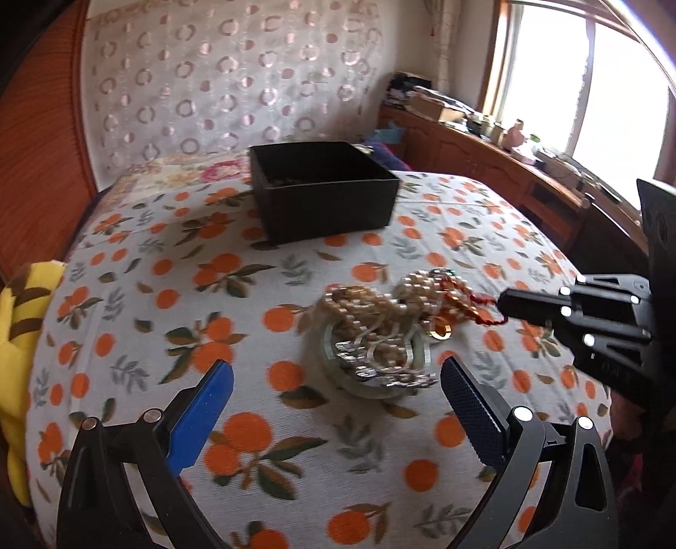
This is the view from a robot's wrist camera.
Input: what is distance of the spot at pixel (301, 415) to the camera
Options: 13 cm | 28 cm
Output: 13 cm
Input: What's the depth to the spot at pixel (375, 431)?
Options: 13 cm | 7 cm
Output: 13 cm
Input: Pick the nearer of the spot at pixel (298, 144) and the spot at pixel (445, 112).
Options: the spot at pixel (445, 112) | the spot at pixel (298, 144)
Output: the spot at pixel (298, 144)
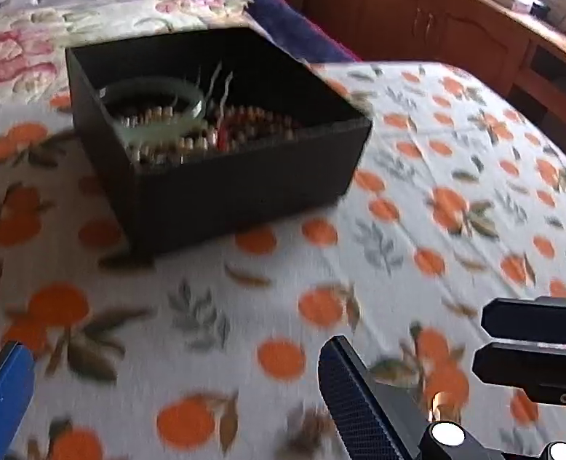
Input: what is distance of the spot at pixel (380, 57) to the camera
Options: 79 cm | 164 cm
Output: 164 cm
Input: What's the depth to the spot at pixel (538, 418)?
Options: 39 cm | 19 cm | 80 cm | 164 cm
Output: 19 cm
Input: Pick the nearer of the spot at pixel (310, 311) and the spot at pixel (118, 119).
Options: the spot at pixel (118, 119) | the spot at pixel (310, 311)
Output: the spot at pixel (310, 311)
